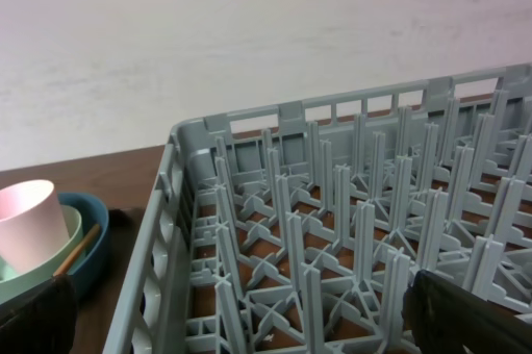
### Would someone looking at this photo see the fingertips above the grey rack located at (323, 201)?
no

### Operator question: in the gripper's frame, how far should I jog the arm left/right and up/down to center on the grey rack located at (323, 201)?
0.096 m right, 0.111 m down

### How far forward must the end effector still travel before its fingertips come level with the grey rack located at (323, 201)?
0.266 m

